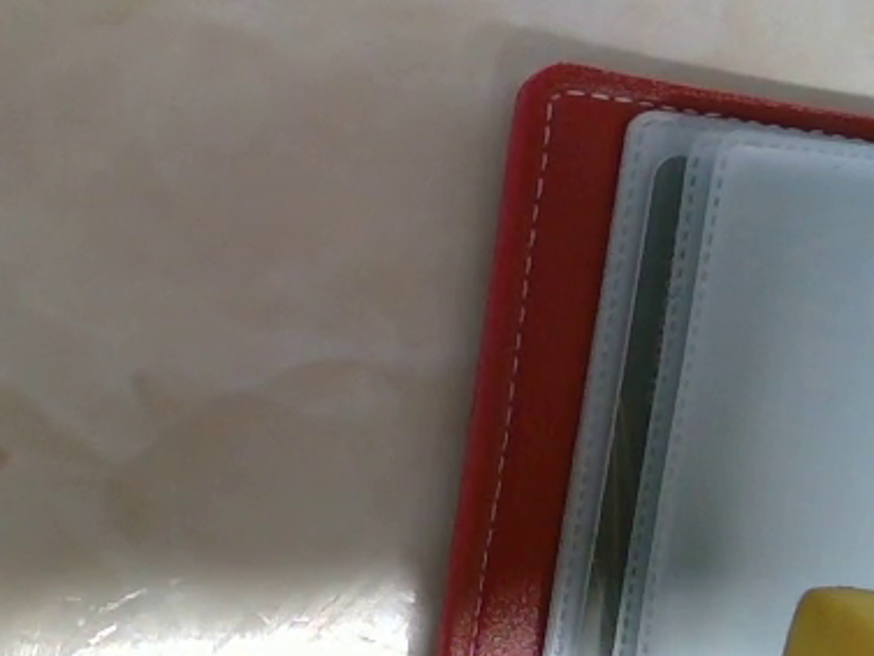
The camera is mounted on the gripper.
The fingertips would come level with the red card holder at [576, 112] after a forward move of 0.036 metres.
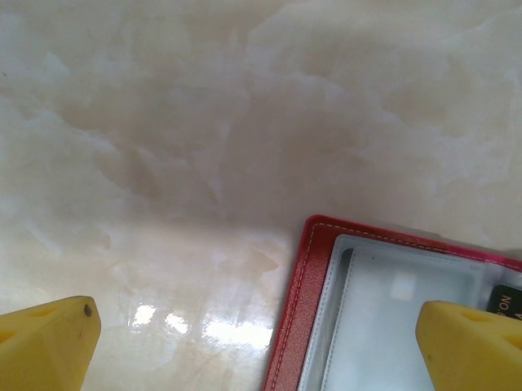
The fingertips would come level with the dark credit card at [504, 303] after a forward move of 0.028 metres.
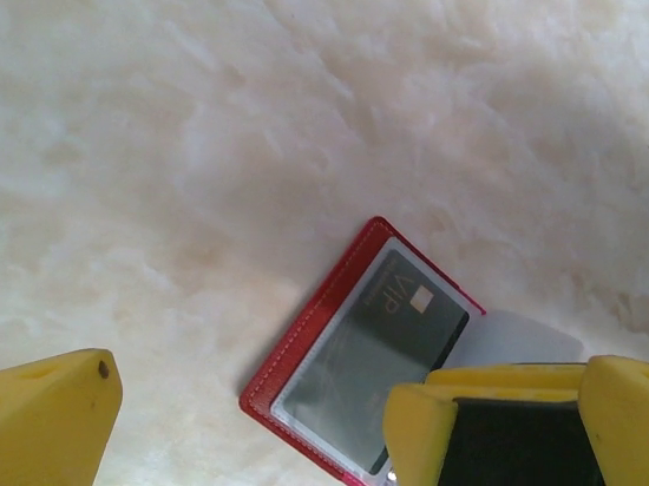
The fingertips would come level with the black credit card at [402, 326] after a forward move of 0.099 metres.
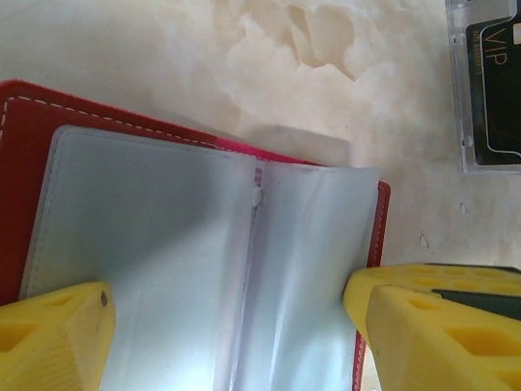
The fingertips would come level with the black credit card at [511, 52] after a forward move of 0.149 metres.
